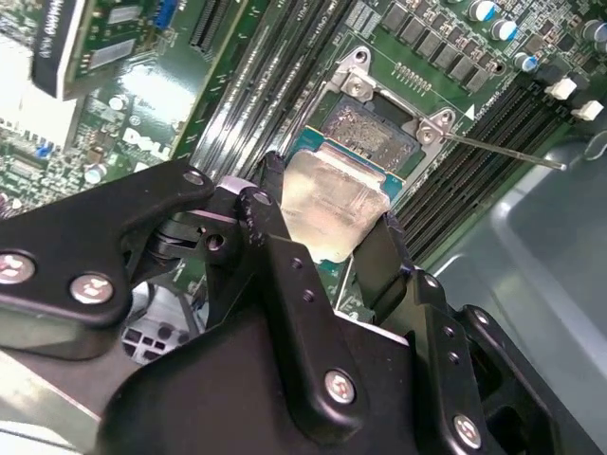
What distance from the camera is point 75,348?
57 millimetres

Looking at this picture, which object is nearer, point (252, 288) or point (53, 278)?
point (53, 278)

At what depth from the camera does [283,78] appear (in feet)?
0.603

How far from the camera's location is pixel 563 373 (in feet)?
0.503

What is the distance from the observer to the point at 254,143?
0.202m

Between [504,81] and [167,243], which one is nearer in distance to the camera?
[167,243]

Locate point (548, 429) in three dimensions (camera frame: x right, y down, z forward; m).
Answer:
(0.054, 0.045, 0.082)

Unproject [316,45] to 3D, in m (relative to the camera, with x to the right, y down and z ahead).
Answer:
(0.007, -0.085, 0.176)

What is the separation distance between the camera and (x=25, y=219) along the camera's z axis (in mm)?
65

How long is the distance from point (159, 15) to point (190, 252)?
11.8 cm

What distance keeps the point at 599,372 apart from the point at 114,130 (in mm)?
246

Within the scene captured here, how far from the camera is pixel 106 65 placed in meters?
0.139

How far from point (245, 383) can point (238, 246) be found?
0.049 meters

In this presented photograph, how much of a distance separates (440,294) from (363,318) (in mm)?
171

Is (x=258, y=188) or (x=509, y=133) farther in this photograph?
(x=509, y=133)

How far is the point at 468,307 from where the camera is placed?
0.376 feet

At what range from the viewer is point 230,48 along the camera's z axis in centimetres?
15.5

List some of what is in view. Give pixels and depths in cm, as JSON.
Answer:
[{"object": "cpu", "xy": [327, 203], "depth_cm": 14.4}, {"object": "thin metal locking lever", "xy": [502, 152], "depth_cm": 20.1}]
